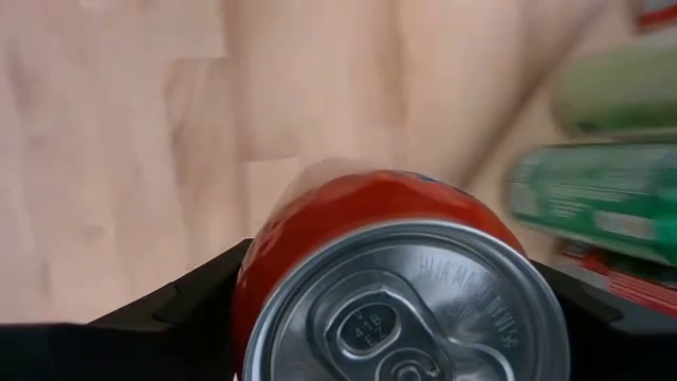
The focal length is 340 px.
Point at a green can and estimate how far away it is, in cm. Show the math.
Pixel: (593, 191)
Endpoints: (592, 145), (592, 243)
Size in pixels = 243 - 145 = 98 px
Physical size ~ 5.9 cm
Depth = focal length * physical size / size in pixels = 340 * 5.9 / 98 = 20.5 cm
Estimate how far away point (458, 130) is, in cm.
29.6
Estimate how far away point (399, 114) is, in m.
0.283
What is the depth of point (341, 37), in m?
0.268
